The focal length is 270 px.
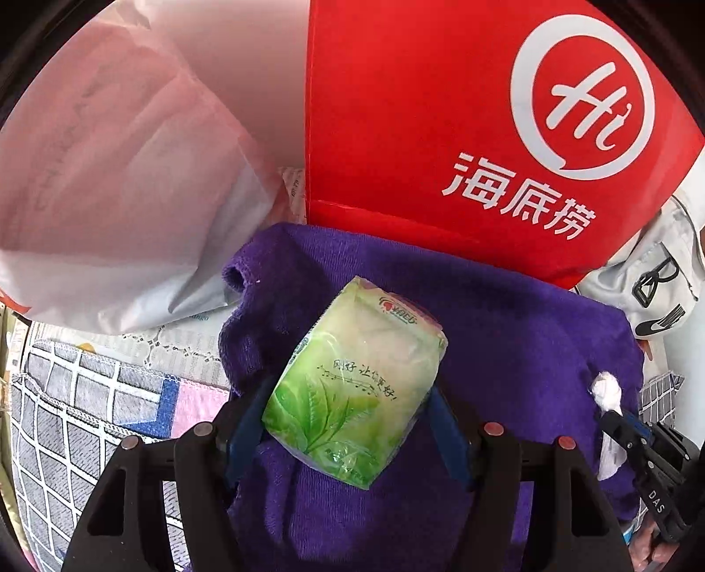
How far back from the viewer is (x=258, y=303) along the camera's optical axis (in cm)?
10.6

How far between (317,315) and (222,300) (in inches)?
2.23

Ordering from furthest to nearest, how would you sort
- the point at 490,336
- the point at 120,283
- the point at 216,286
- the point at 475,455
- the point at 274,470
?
the point at 490,336, the point at 216,286, the point at 274,470, the point at 120,283, the point at 475,455

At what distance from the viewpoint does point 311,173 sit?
120mm

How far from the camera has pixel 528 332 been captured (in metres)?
0.172

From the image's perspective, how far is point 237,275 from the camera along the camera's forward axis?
106 mm

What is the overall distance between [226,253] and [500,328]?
0.181 m

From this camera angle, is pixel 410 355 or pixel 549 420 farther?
pixel 549 420

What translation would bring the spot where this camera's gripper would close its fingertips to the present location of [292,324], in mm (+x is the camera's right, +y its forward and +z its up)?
(-27, 1, 26)

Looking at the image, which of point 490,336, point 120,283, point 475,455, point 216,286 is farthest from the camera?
point 490,336

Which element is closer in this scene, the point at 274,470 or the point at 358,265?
the point at 274,470

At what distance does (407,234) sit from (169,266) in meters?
0.125

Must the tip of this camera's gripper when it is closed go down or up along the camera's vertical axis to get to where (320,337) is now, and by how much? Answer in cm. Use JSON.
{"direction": "up", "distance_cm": 2.2}

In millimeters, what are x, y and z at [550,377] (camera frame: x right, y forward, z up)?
(155, 160, -55)

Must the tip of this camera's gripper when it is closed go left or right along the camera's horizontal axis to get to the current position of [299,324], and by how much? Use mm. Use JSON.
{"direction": "left", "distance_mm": 24}

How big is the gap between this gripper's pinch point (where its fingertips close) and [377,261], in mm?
65

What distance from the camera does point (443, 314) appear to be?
165 millimetres

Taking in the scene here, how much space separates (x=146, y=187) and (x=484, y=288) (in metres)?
0.186

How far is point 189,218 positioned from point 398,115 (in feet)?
0.315

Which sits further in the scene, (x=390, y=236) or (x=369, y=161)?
(x=390, y=236)

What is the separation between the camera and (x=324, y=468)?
0.313 ft

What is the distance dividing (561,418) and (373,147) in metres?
0.222

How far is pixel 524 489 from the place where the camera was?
123 millimetres

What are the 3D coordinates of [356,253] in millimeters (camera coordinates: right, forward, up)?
(4, 147, 29)

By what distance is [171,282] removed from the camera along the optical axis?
11.1 centimetres

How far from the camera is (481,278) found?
15.5cm

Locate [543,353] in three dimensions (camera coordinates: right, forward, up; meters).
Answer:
(0.151, 0.167, -0.037)
